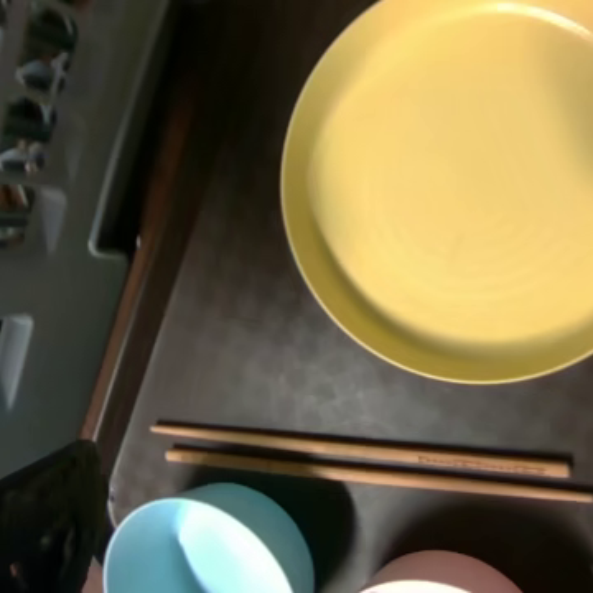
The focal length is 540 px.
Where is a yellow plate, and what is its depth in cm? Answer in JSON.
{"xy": [494, 155], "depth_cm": 25.2}
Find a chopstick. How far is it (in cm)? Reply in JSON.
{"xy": [419, 455], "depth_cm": 27.9}
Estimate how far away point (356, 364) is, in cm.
28.6
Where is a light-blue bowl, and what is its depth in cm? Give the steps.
Position in the image: (213, 541)
Opposite edges: (112, 537), (302, 537)
Size in pixels = 302 − 112 = 190 px
True size ≈ 10.3 cm
Depth = focal length × true size / size in pixels = 540 × 10.3 / 190 = 29.3 cm
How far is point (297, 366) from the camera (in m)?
0.296
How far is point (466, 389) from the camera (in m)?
0.269
